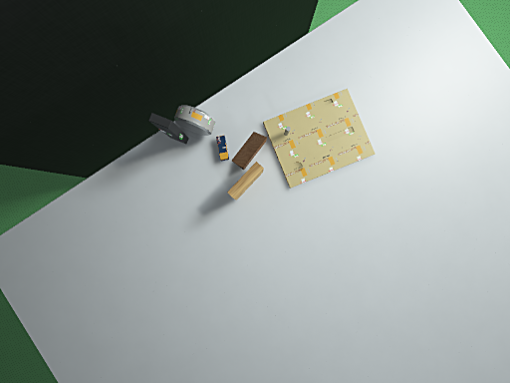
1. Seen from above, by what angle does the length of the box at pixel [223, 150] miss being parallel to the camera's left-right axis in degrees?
Roughly 79 degrees
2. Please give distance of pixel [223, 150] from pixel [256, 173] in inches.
Roughly 4 inches
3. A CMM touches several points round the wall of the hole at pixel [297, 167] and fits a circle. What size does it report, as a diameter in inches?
Roughly 1 inch
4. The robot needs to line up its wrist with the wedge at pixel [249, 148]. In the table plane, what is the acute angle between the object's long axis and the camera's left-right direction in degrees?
Roughly 53 degrees
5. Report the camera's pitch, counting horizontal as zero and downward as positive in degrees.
Roughly 87 degrees
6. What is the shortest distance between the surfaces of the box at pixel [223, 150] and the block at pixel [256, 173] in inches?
Roughly 2 inches
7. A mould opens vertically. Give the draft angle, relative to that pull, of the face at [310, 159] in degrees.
Roughly 90 degrees
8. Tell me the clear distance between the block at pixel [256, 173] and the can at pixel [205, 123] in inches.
Roughly 5 inches
